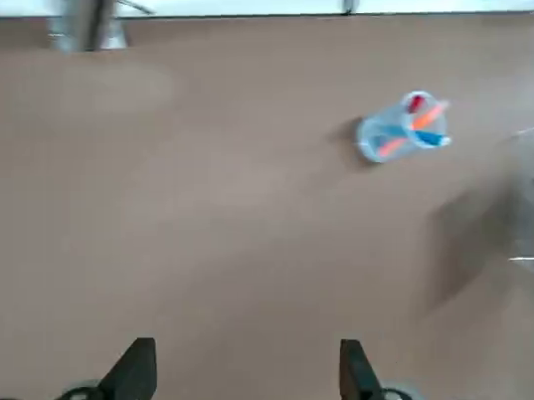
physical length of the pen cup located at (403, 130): 14.5 cm
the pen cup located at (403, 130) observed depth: 60.1 cm
